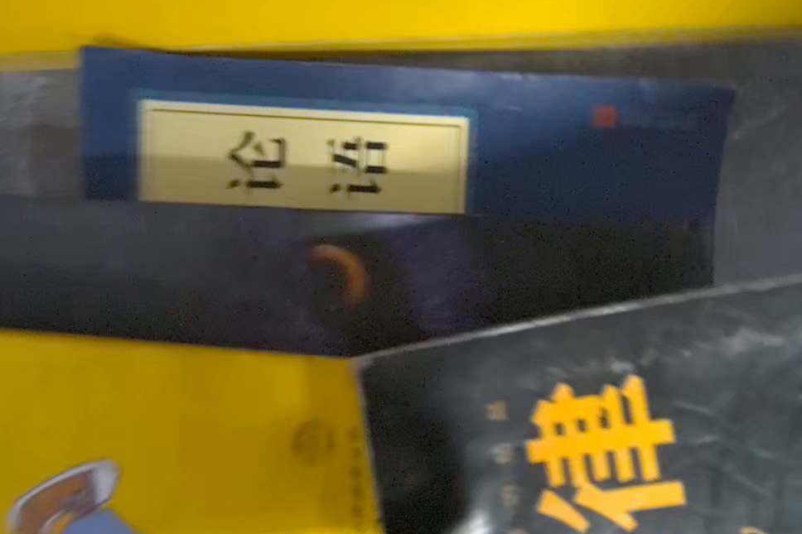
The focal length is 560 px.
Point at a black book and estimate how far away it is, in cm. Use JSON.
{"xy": [789, 517], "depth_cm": 12.8}
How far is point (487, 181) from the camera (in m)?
0.158
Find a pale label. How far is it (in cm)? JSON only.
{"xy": [403, 147], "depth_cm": 15.5}
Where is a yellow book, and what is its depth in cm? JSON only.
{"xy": [58, 472], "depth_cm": 12.0}
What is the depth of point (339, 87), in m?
0.153
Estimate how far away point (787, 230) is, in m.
0.193
